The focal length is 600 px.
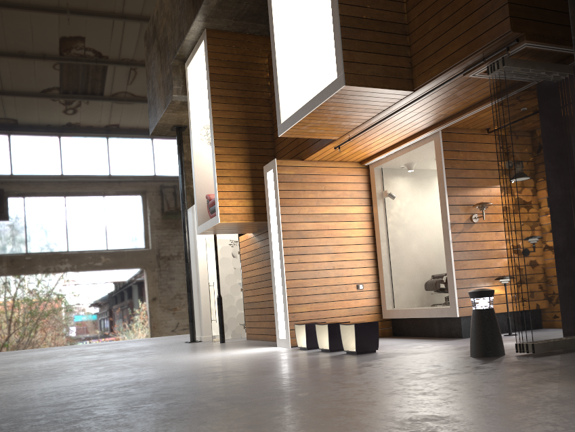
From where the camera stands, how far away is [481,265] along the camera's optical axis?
8.65m

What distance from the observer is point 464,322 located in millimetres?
8582

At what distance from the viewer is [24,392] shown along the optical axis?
624 centimetres

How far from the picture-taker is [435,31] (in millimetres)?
6771

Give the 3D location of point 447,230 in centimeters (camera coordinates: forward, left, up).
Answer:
(855, -230, -21)

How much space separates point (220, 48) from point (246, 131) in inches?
61.9

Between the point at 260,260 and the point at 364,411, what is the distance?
8.55 m

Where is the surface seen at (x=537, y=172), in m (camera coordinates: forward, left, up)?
(6.05, -2.53, 0.44)

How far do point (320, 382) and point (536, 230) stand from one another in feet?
8.86

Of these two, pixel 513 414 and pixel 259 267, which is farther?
pixel 259 267

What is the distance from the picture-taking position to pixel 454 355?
638 centimetres

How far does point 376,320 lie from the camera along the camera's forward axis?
33.3 feet

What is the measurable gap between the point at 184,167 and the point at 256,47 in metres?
4.04

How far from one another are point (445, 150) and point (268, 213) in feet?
10.4

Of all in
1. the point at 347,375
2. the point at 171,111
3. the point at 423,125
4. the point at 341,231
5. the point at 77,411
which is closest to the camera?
the point at 77,411

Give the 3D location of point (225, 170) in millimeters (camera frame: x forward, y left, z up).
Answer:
(10828, 1106, 800)

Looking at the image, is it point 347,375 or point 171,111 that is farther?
point 171,111

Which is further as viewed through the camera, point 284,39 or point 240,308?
point 240,308

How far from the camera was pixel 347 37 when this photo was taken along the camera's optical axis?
22.7 ft

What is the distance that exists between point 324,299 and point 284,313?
708mm

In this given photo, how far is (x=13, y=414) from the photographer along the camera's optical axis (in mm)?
4698

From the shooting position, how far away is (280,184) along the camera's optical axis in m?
9.89

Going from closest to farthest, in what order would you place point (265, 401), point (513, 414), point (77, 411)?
point (513, 414), point (265, 401), point (77, 411)
